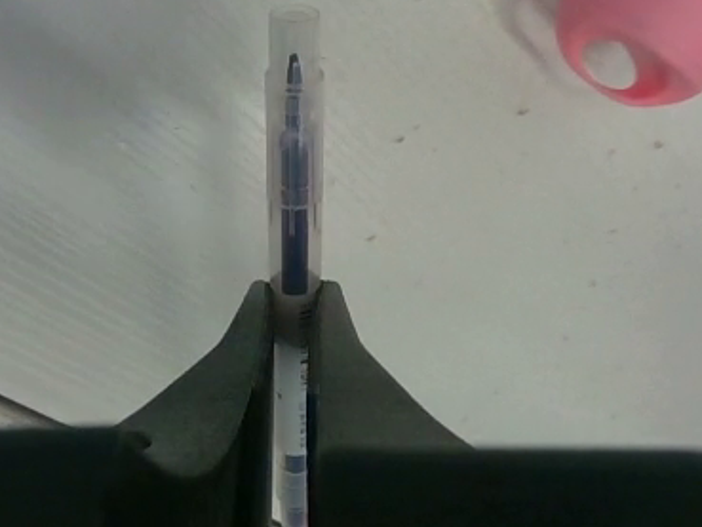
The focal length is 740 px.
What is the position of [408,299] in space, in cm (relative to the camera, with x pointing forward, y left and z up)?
(23.4, -1.8, -1.1)

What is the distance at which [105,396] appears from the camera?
0.224 meters

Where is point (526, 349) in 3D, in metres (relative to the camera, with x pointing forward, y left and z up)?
(0.262, -0.061, -0.029)

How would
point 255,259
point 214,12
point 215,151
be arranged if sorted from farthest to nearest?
point 255,259
point 215,151
point 214,12

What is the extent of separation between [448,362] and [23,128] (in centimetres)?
15.3

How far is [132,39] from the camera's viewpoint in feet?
0.546

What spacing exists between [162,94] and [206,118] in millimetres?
12

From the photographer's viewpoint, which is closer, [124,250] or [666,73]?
[666,73]

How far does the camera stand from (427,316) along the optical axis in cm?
24.1

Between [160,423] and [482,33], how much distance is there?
0.466ft

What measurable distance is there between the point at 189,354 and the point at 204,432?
26 millimetres

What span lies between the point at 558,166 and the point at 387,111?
5.9cm

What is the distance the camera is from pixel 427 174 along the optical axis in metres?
0.209

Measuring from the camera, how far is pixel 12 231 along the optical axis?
0.186 metres

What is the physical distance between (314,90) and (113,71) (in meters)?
0.049

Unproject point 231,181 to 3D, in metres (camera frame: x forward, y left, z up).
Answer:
(0.194, 0.032, 0.022)

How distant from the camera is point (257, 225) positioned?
0.670ft

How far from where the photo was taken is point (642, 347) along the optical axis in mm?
279

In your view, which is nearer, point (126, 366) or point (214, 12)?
point (214, 12)

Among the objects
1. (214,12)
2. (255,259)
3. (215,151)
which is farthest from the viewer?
(255,259)

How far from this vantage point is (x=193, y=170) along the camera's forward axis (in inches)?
7.46

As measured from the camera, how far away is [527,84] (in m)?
0.201

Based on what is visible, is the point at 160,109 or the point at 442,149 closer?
the point at 160,109
